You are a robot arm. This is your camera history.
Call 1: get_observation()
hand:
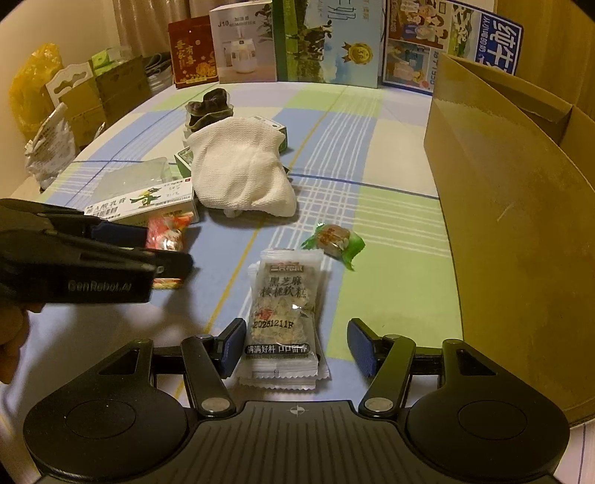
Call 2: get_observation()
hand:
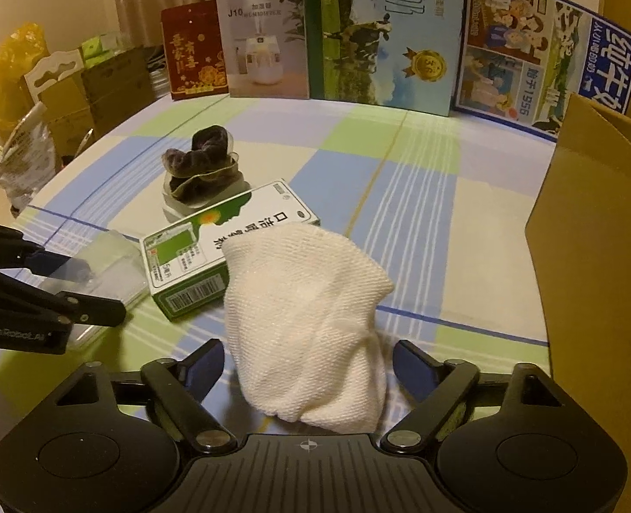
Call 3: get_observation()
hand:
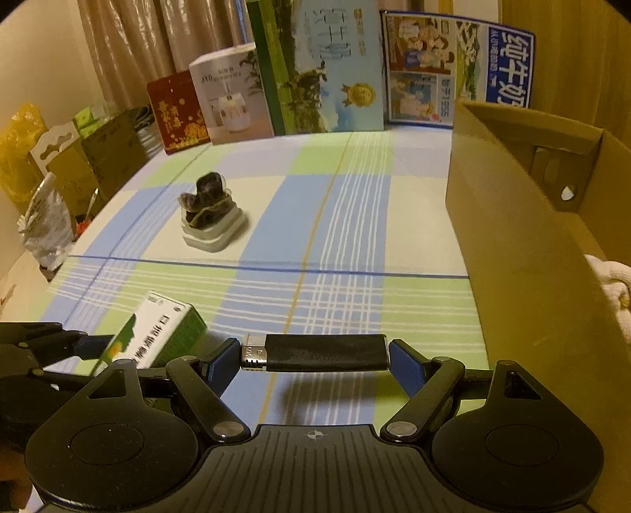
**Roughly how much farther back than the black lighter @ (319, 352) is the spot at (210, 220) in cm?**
15.4

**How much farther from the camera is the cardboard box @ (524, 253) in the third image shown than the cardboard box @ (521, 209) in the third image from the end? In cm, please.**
3.2

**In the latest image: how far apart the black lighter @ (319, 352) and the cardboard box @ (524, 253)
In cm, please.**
12.2

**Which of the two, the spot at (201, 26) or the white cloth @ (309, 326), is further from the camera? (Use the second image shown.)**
spot at (201, 26)

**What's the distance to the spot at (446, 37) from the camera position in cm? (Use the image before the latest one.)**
31.6

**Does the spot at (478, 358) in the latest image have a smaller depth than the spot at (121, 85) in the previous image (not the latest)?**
Yes.

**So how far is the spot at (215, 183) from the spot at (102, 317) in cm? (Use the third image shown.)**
19.9

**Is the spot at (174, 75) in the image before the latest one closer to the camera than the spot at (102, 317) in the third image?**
No.

